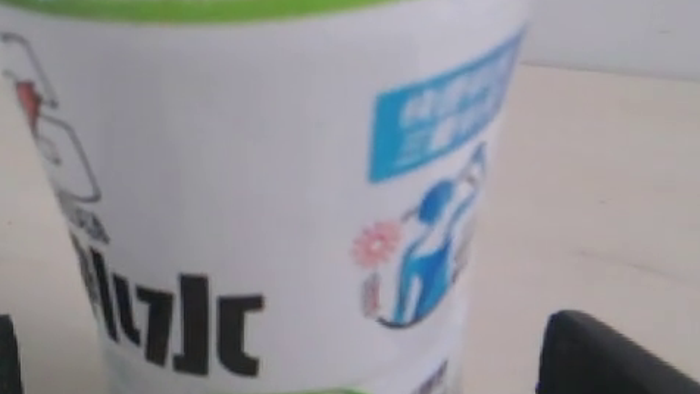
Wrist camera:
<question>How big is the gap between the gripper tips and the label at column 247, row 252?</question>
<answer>Approximately 4.0 centimetres.</answer>
